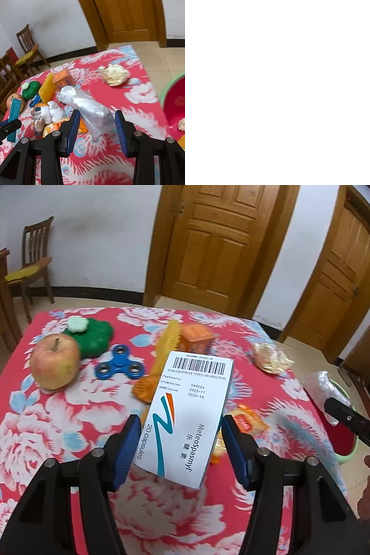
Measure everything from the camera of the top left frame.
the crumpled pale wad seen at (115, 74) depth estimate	23.6 cm.
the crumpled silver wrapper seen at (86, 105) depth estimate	11.2 cm.
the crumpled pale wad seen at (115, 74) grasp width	5.2 cm.
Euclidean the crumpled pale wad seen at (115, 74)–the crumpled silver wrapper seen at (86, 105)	13.9 cm.
